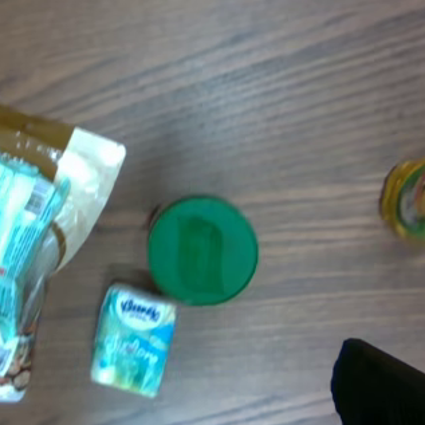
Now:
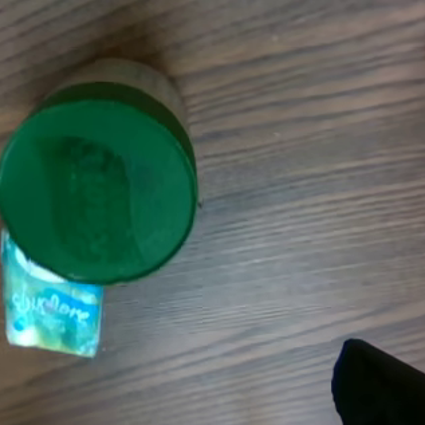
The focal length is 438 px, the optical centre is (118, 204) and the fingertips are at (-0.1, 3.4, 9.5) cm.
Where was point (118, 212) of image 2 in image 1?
[215, 261]
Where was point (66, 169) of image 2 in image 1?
[190, 235]
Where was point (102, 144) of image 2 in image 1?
[212, 222]
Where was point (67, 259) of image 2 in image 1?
[180, 287]
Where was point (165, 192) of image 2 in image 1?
[240, 252]
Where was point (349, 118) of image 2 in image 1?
[337, 243]
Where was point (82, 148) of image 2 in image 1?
[201, 223]
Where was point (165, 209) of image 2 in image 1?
[239, 262]
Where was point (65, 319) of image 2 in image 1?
[139, 361]
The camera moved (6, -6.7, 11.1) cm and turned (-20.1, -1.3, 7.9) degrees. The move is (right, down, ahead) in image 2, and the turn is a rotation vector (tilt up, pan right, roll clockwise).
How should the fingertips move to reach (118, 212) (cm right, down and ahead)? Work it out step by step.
Same point in image 1: (215, 261)
Lens distortion: small
With the camera's turn undone = (215, 261) rotated by (20.1, 1.3, -7.9) degrees = (224, 91)
Disparity in y = 91 - 212 = -121 px
Pixels from centre = 91 - 204 = -113 px
Depth = (focal length · move down - pixels from centre · move ahead) / disparity = (438 · (-6.7) - (-113) · 11.1) / (-121) = (-2934.6 - (-1254.3)) / (-121) = -1680.3 / (-121) = 13.9 cm
Right of the camera = (x - centre x) · depth / focal length = (118 - 118) · 13.9 / 438 = 0.0 cm
Down from the camera = (y - centre y) · depth / focal length = (212 - 204) · 13.9 / 438 = 0.3 cm
From the fingertips = (right, down, depth) - fingertips = (0.0, 0.3, 13.9) - (-0.1, 3.4, 9.5) = (0.1, -3.1, 4.4) cm
Between the fingers? no
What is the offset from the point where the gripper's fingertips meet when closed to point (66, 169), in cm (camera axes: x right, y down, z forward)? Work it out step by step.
Same point in image 1: (190, 235)
Lens distortion: small
With the camera's turn undone = (190, 235) rotated by (20.1, 1.3, -7.9) degrees = (196, 67)
Disparity in x = 196 - 66 = 130 px
Pixels from centre = 196 - 118 = 78 px
Depth = (focal length · move right - pixels from centre · move ahead) / disparity = (438 · 6 - 78 · 11.1) / 130 = (2628 - 865.8) / 130 = 1762.2 / 130 = 13.6 cm
Right of the camera = (x - centre x) · depth / focal length = (66 - 118) · 13.6 / 438 = -1.6 cm
Down from the camera = (y - centre y) · depth / focal length = (169 - 204) · 13.6 / 438 = -1.1 cm
From the fingertips = (right, down, depth) - fingertips = (-1.6, -1.1, 13.6) - (-0.1, 3.4, 9.5) = (-1.5, -4.5, 4.1) cm
Between the fingers? no
